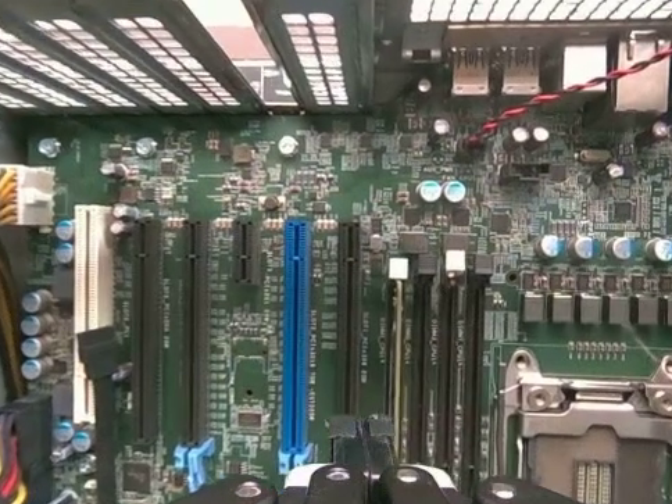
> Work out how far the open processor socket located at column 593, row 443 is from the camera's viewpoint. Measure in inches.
Approx. 8.2 in
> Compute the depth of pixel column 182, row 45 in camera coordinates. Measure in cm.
Approx. 14.3 cm
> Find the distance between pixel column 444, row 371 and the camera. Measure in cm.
Approx. 21.3 cm
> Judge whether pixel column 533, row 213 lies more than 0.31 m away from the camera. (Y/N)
N
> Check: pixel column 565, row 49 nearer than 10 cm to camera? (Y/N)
N
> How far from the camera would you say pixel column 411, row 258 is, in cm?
Approx. 21.3 cm
